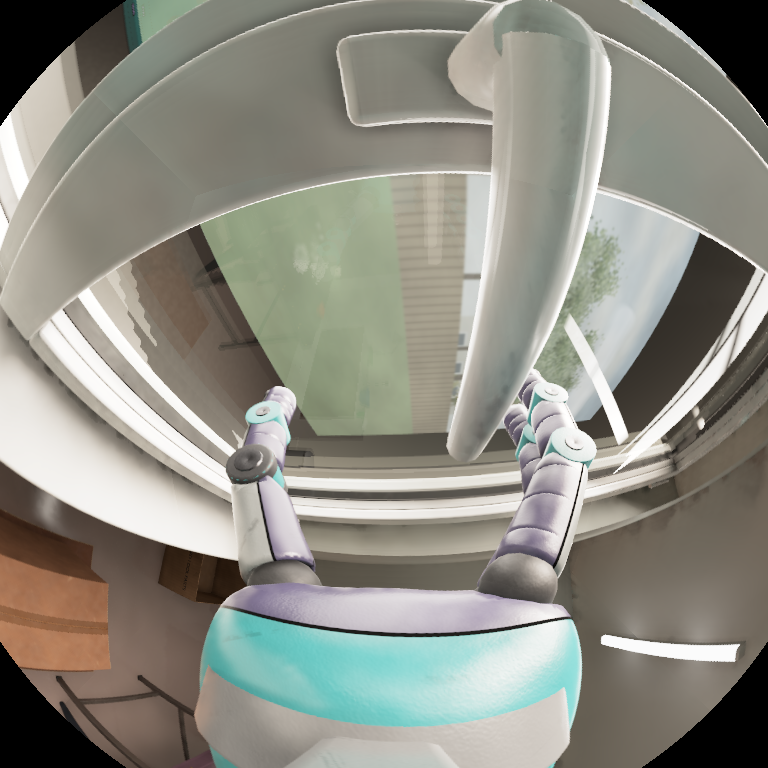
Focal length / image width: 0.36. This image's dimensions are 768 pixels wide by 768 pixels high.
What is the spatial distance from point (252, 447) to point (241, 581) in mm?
1945

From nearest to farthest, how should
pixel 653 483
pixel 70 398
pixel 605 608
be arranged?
pixel 70 398 < pixel 653 483 < pixel 605 608

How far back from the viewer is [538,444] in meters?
0.076

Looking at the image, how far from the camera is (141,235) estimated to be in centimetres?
7.1

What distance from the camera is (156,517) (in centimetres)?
31.1

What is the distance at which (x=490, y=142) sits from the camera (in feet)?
0.176

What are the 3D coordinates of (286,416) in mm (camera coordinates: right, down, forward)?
(-41, 14, 111)

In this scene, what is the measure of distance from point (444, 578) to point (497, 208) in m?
2.490

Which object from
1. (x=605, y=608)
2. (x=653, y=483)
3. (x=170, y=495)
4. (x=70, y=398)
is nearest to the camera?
(x=70, y=398)

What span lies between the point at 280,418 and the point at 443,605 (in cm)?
8.8

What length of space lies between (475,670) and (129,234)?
0.525 ft

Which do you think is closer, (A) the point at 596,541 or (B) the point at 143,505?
(B) the point at 143,505

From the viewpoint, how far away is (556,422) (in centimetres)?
7.3

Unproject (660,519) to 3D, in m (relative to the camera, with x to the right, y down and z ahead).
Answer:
(1.495, 0.732, 0.837)

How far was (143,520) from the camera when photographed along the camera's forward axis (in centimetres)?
28.2

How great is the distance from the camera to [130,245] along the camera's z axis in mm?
73

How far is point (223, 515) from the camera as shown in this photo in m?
0.489

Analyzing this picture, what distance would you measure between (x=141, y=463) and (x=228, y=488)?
15.7 cm

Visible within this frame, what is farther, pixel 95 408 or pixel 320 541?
pixel 320 541

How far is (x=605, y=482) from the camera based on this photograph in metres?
0.424

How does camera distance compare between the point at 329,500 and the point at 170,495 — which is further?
the point at 329,500

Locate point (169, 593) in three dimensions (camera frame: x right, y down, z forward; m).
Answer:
(-1.197, 1.169, 0.903)

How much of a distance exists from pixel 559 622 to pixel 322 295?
2.215 meters
